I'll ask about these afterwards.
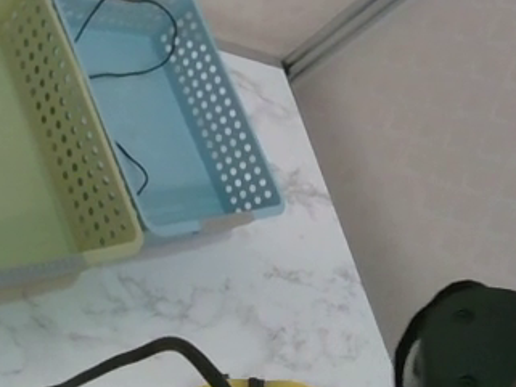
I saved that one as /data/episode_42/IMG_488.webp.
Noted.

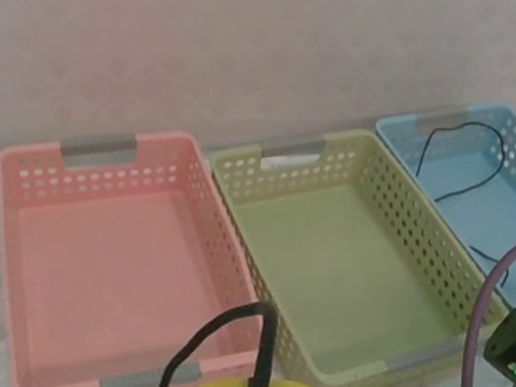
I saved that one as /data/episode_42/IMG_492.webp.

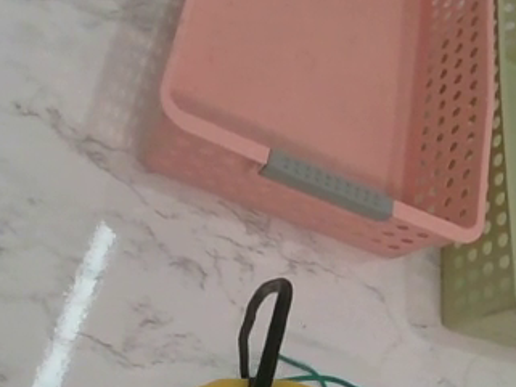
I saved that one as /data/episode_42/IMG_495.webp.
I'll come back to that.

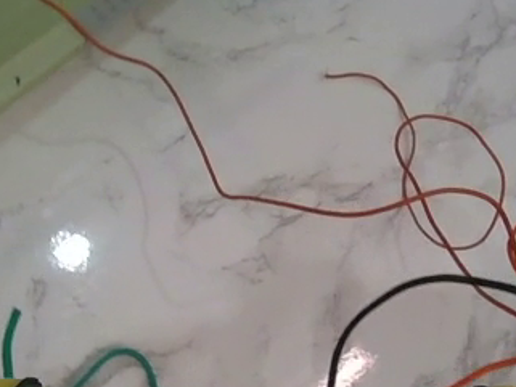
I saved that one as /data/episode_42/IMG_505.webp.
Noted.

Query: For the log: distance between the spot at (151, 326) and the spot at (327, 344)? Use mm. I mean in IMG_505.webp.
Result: 101 mm.
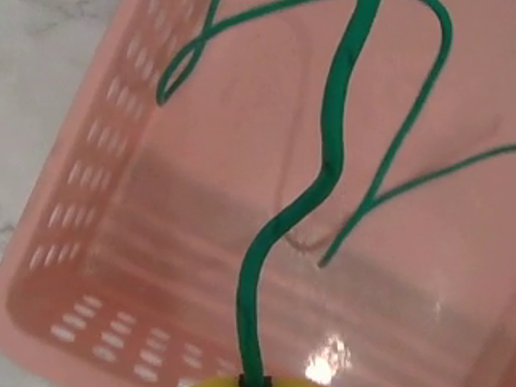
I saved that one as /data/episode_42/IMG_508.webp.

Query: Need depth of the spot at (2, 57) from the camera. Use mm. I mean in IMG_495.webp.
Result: 388 mm.
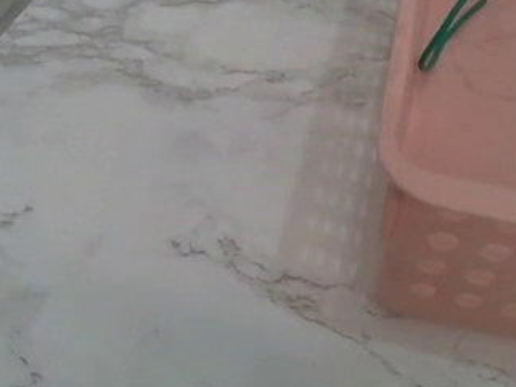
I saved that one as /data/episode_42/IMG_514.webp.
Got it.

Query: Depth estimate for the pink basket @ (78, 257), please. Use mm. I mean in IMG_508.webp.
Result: 253 mm.
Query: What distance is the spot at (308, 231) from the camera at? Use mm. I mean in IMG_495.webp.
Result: 428 mm.
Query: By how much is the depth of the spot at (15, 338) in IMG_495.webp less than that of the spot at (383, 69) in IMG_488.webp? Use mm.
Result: 643 mm.
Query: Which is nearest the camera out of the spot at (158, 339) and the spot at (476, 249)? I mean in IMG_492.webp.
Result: The spot at (158, 339).
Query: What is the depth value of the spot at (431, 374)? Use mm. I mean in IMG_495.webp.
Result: 423 mm.
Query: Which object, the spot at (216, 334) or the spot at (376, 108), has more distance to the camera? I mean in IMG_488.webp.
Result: The spot at (376, 108).
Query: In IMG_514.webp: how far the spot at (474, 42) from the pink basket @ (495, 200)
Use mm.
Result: 184 mm.
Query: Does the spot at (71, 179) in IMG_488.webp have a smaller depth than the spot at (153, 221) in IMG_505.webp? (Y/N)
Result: N.
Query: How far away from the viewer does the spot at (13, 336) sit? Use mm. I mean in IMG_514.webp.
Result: 225 mm.
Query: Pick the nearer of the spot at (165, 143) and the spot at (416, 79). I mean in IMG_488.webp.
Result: The spot at (165, 143).
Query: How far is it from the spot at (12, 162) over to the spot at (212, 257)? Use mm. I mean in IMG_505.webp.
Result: 109 mm.
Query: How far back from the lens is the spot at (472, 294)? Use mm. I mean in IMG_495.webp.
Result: 414 mm.
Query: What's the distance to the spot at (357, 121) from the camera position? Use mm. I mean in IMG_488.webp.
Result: 998 mm.
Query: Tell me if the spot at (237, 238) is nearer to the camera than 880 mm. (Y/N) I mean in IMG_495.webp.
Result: Y.
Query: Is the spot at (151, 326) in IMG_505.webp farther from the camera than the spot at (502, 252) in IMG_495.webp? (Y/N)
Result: N.
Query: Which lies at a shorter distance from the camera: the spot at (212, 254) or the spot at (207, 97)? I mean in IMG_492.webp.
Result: The spot at (212, 254).
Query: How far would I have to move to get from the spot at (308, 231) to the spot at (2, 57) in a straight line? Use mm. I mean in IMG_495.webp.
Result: 225 mm.
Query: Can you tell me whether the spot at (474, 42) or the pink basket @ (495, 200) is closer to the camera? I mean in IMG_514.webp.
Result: The pink basket @ (495, 200).
